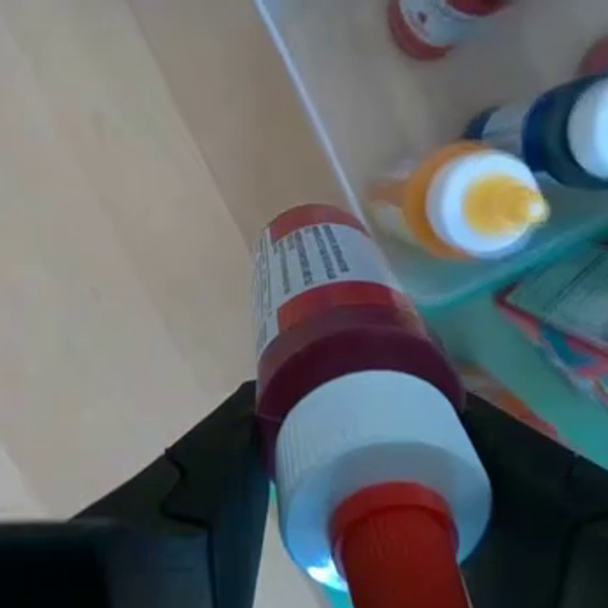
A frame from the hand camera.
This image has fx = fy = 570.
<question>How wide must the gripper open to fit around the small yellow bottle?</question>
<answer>~34 mm</answer>
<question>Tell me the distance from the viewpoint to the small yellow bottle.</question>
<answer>~151 mm</answer>
